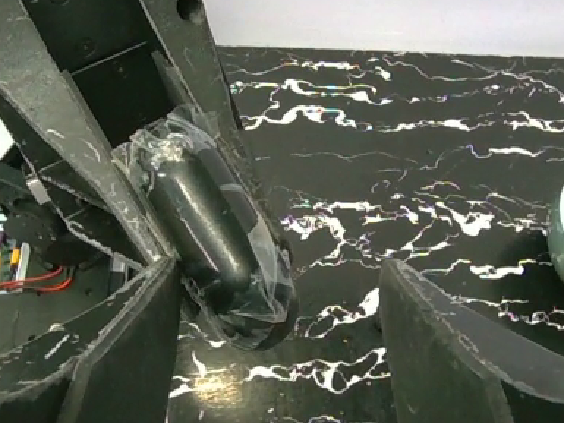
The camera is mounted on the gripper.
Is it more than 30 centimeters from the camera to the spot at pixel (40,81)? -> No.
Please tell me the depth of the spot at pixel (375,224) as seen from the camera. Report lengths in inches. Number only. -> 21.8
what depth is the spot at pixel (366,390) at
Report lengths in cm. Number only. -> 47.2
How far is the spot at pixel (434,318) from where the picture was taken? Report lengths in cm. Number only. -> 10.0
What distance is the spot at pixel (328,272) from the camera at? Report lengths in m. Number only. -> 0.524
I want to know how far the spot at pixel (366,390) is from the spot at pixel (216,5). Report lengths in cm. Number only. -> 46.0
